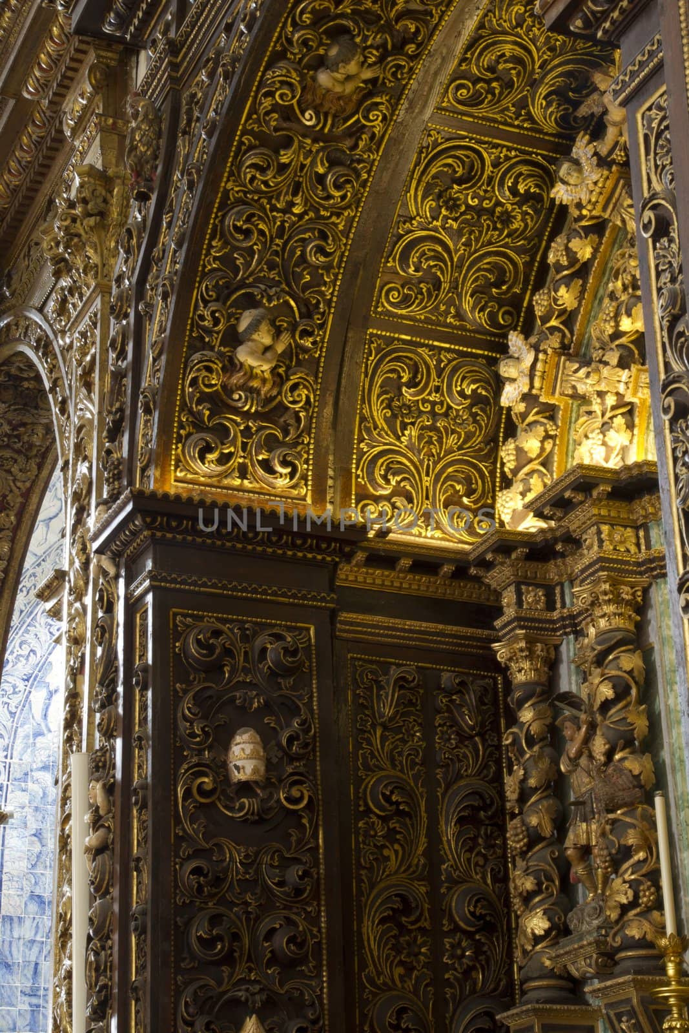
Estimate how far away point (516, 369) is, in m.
6.832
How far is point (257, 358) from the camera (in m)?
6.523
